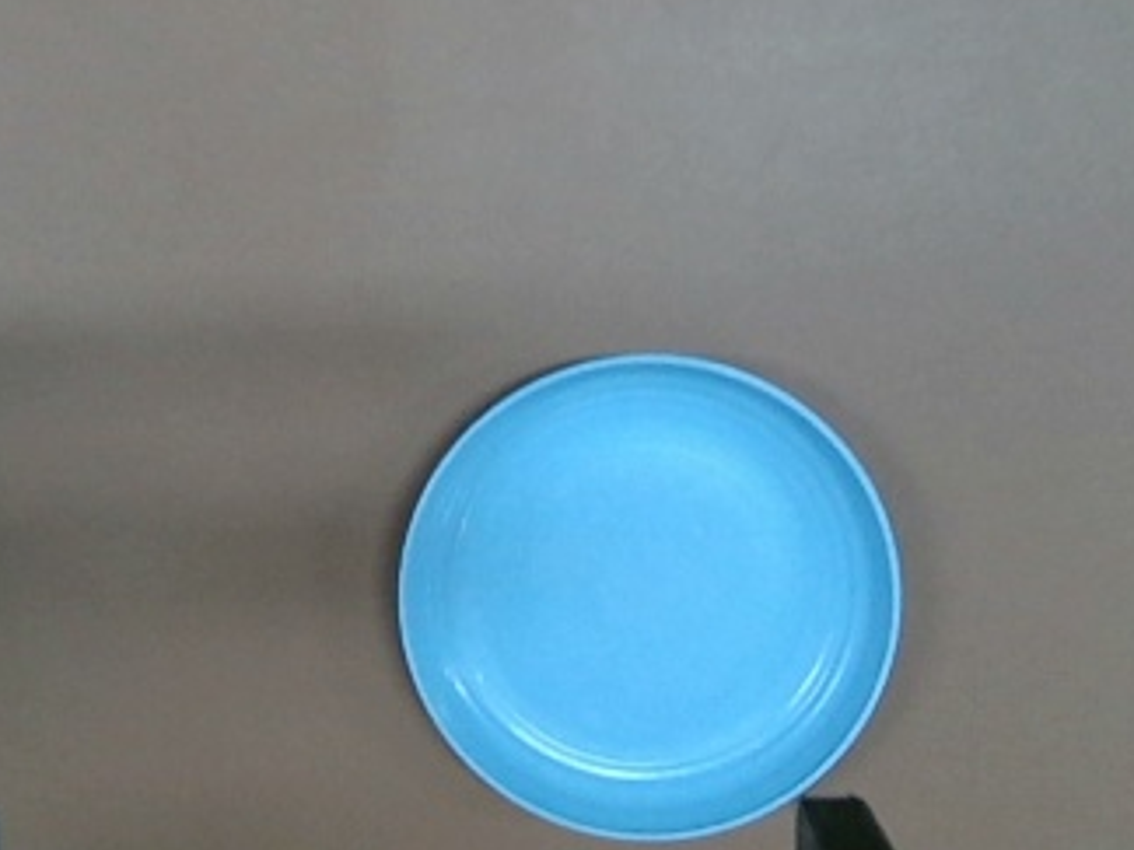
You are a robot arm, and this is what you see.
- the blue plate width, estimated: 196 millimetres
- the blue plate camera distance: 550 millimetres
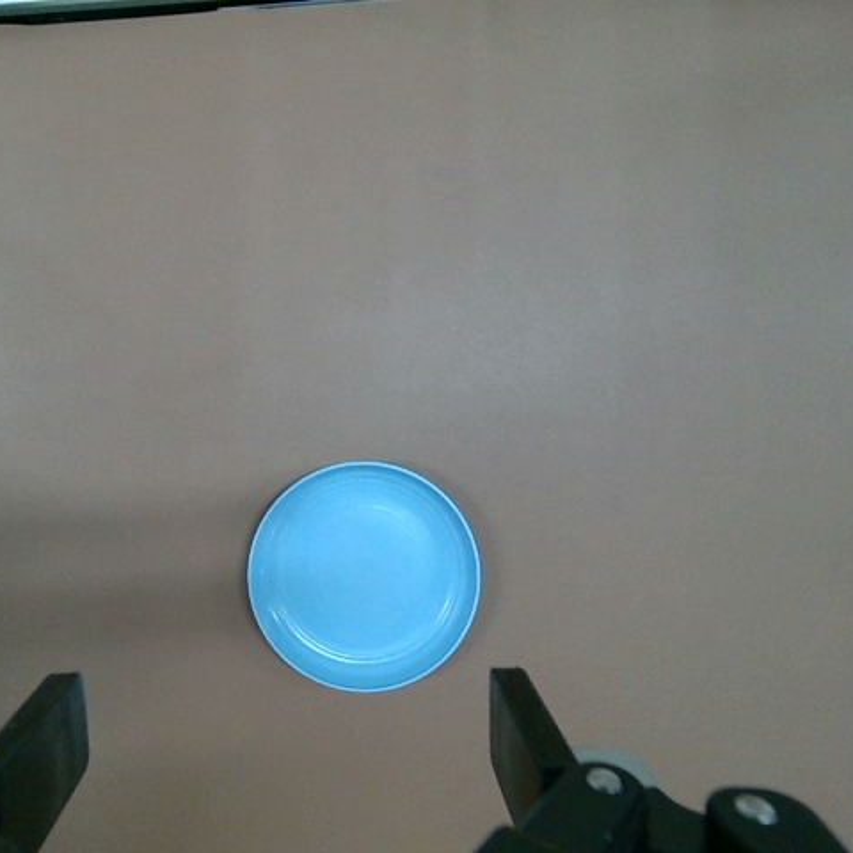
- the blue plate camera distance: 599 millimetres
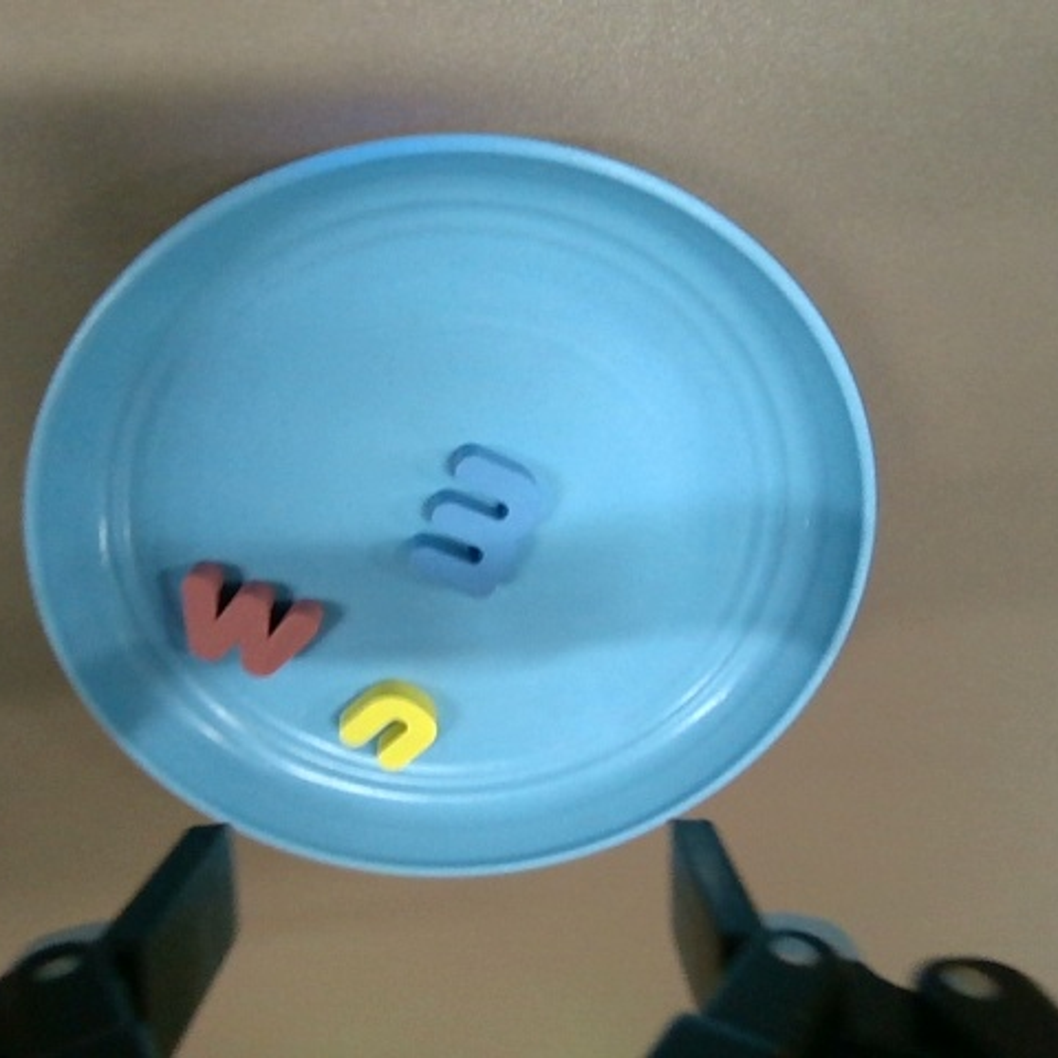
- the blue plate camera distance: 188 millimetres
